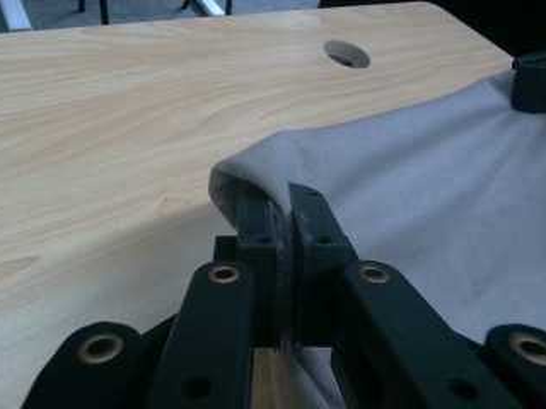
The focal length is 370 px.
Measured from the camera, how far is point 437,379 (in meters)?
0.050

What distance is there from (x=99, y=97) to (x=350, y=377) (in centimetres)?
24.5

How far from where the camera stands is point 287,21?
1.277 ft

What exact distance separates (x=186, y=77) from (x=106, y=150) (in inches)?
3.93

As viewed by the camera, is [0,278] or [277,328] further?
[0,278]

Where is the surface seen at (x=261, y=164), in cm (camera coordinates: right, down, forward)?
(-0.3, -1.1, 9.9)

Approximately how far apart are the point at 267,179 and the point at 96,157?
0.160 m

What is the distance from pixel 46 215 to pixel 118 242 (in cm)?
4.0

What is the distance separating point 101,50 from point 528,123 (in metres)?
0.290

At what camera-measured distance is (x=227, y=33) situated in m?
0.342

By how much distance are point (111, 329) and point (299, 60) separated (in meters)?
0.329

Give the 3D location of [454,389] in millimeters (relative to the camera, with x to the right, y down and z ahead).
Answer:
(24, 25, 51)

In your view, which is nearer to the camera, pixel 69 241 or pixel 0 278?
pixel 0 278

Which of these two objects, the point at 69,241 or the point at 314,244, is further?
the point at 69,241

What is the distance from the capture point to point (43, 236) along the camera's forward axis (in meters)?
0.177

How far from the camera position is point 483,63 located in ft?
1.481

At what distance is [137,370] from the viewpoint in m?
0.055

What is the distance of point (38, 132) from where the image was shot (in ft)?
0.703

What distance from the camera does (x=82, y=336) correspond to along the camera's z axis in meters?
0.058

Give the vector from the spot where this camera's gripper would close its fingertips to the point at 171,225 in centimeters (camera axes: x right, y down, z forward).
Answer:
(-5.7, 0.4, 8.8)

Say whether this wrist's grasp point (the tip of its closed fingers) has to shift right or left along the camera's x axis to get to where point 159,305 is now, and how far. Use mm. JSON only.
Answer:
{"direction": "left", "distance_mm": 55}

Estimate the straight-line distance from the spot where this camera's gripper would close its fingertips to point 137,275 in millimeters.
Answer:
98

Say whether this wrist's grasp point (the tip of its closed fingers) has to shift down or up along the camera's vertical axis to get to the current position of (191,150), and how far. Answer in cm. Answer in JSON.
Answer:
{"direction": "up", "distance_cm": 4.3}

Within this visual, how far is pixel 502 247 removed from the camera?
23.1 centimetres

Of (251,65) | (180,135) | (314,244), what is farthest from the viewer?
(251,65)

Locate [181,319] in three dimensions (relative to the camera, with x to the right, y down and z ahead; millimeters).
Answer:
(-15, 19, 60)

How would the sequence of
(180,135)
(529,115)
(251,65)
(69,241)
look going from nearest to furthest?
(69,241)
(529,115)
(180,135)
(251,65)
